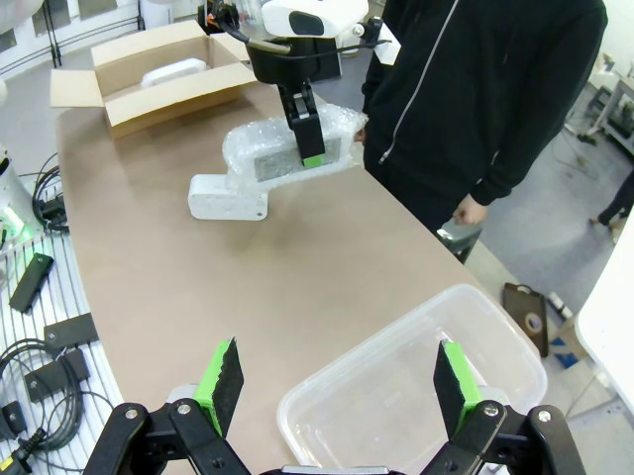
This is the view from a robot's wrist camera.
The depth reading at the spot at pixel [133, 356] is 460 mm.
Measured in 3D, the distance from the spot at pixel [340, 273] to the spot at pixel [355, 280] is 27 mm.
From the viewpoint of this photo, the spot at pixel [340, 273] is 591 mm away.
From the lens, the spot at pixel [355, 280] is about 585 mm away.
